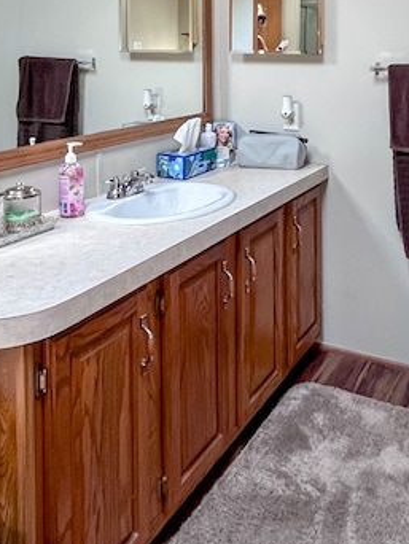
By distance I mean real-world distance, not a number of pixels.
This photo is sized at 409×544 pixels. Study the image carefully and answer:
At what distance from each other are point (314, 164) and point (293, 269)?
491mm

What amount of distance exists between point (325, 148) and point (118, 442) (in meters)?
1.65

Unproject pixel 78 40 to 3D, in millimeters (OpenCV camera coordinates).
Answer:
(-397, -735, 2192)

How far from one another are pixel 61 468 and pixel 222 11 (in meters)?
2.12

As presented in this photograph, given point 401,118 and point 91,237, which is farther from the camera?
point 401,118

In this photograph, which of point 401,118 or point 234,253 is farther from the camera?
point 401,118

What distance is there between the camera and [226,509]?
2086 millimetres

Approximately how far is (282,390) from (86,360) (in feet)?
4.68

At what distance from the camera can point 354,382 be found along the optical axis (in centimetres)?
283

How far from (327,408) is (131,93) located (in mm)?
1331

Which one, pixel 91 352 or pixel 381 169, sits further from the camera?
pixel 381 169

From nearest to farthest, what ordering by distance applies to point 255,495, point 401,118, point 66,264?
1. point 66,264
2. point 255,495
3. point 401,118

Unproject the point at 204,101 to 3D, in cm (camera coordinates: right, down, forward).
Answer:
(0, -72, 292)

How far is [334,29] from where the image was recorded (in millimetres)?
2725

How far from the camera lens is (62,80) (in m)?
2.14

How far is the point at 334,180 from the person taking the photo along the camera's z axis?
2877 mm

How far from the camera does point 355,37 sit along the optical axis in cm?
269

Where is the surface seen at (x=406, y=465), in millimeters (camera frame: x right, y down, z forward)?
(629, 591, 2289)

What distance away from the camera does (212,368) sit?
209cm

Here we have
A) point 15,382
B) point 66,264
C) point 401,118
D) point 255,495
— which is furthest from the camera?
point 401,118

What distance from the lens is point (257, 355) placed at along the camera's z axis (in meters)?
2.39

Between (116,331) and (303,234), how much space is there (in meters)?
1.30

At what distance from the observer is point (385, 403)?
267cm
